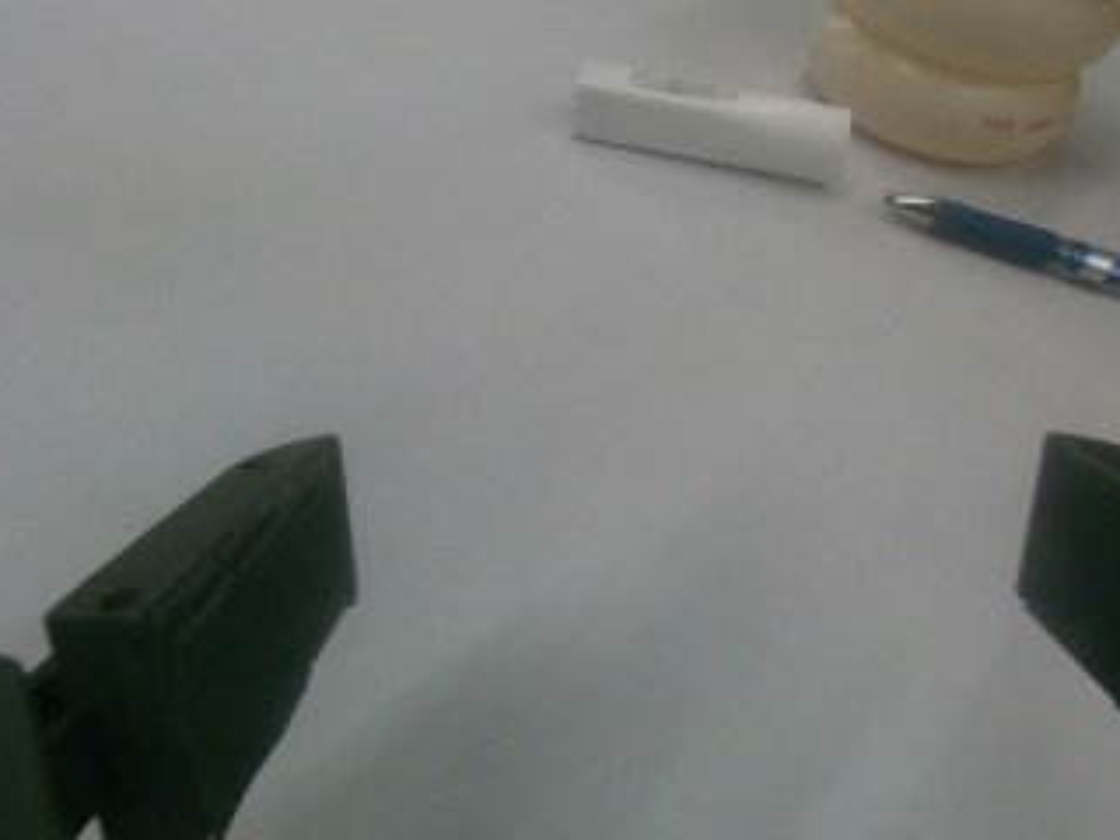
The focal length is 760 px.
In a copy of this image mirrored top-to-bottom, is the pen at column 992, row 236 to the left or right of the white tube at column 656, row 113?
right
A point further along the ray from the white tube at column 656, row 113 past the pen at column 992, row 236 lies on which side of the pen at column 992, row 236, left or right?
right
